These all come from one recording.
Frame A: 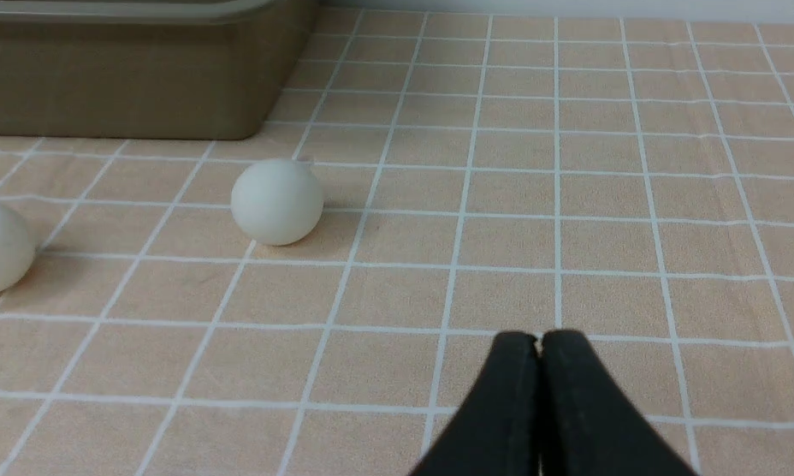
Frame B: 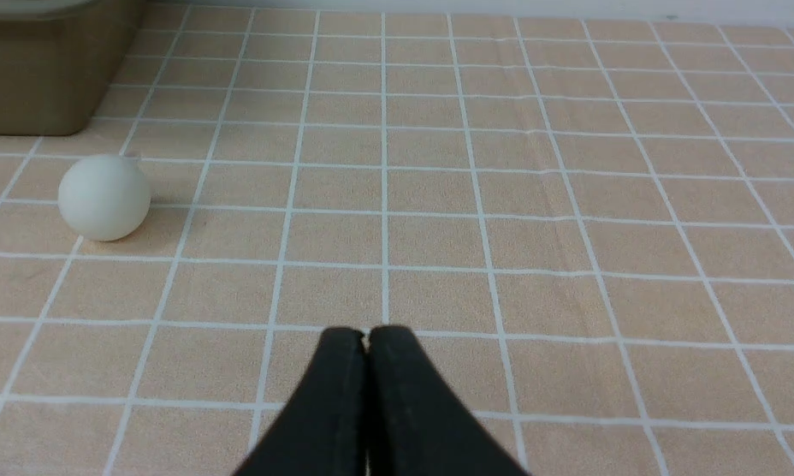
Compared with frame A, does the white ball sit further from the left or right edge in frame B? right
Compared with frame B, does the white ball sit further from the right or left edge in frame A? left
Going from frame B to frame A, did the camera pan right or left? left
